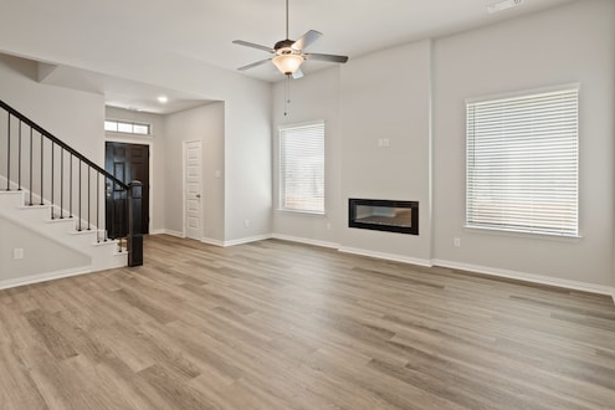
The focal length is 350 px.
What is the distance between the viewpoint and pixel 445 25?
458cm

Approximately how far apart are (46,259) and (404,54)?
5.75m

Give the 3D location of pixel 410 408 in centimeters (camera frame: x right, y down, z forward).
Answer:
(59, 115, 207)

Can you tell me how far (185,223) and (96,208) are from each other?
1868 mm

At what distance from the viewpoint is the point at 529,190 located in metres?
4.44

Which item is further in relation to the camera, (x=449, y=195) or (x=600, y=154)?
(x=449, y=195)

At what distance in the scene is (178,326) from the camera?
3.14 meters

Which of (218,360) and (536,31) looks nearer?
(218,360)

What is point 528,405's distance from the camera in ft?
6.89

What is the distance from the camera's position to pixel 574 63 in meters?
4.02

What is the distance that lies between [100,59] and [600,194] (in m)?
6.51

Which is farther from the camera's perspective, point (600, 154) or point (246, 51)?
point (246, 51)

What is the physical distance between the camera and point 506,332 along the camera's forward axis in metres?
3.06

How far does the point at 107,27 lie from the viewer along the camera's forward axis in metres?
4.66

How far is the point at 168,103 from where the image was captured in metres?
6.77

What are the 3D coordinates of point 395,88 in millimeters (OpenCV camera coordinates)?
(1376, -1828, 5369)

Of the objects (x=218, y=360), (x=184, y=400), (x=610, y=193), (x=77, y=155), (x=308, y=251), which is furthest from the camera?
(x=308, y=251)

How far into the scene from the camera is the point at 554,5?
4.05 meters

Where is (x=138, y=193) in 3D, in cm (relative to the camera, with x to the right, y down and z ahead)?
(-254, -19, 518)

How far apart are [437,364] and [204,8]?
441cm

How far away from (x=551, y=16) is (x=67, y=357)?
5.99 m

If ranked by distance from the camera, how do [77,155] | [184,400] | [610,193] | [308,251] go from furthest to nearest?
[308,251], [77,155], [610,193], [184,400]

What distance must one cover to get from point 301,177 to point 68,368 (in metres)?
5.12
